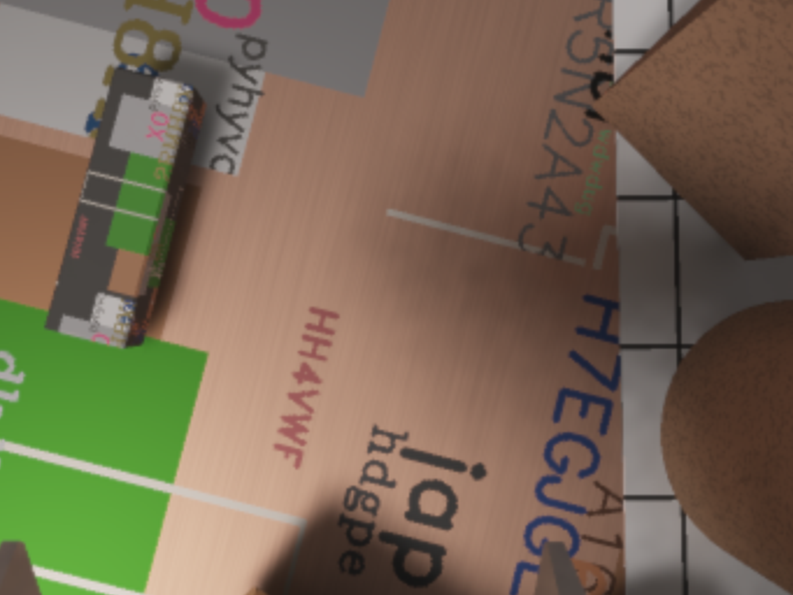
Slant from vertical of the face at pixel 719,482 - 0°
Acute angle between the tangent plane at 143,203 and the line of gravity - 90°
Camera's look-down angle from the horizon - 86°
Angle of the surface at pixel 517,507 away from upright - 90°
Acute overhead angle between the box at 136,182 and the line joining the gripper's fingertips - 76°
